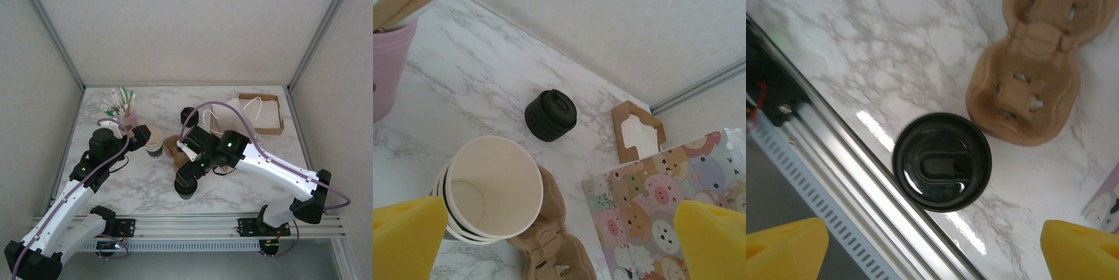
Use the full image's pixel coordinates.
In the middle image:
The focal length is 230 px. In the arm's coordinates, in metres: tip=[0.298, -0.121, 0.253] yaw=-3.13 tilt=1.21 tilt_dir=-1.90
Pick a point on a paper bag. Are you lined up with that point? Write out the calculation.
Paper bag: at (664, 198)
Where the gripper would land if lowered vertically: (419, 252)
Offset right in the image ~ 0.275 m
Offset up in the image ~ 0.084 m
Image right, in the arm's axes = (cos(yaw), sin(yaw)) = (cos(-3.13), sin(-3.13)) = (-1.000, -0.012)
Image up, in the arm's axes = (-sin(yaw), cos(yaw)) = (0.012, -1.000)
Move = offset right * image right + offset up * image up = 0.275 * (-1.000, -0.012) + 0.084 * (0.012, -1.000) = (-0.274, -0.087) m
New position = tip + move = (0.298, -0.121) + (-0.274, -0.087) = (0.024, -0.208) m
Distance to move = sqrt((-0.274)**2 + (-0.087)**2) = 0.287 m
Lined up (within 0.02 m)? 0.287 >= 0.02, so no
